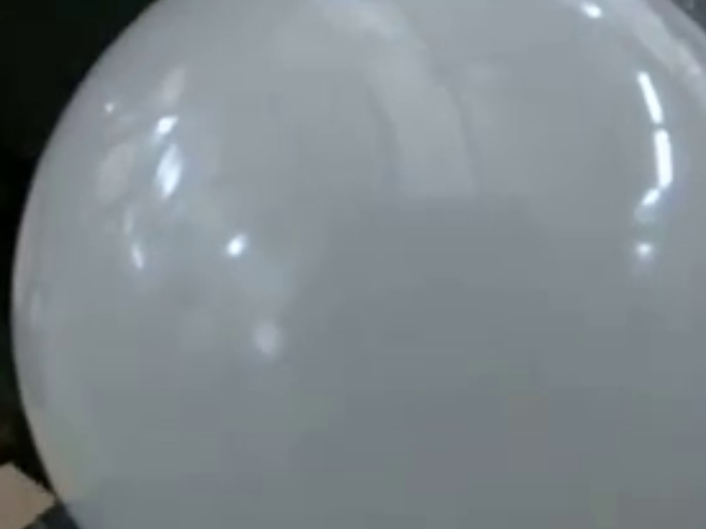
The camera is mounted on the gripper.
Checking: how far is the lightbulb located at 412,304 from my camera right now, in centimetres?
The lightbulb located at 412,304 is at a depth of 5.2 cm.

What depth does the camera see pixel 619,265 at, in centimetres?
Pixel 619,265 has a depth from the camera of 5.4 cm.

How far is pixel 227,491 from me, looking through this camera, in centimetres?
From the lens, pixel 227,491 is about 5.4 cm away.

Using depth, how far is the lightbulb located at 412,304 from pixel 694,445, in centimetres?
As the crow flies, the lightbulb located at 412,304 to pixel 694,445 is 2.1 cm.

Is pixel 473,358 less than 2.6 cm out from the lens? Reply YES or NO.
NO

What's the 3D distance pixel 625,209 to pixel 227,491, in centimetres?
The distance separating pixel 625,209 and pixel 227,491 is roughly 3.2 cm.

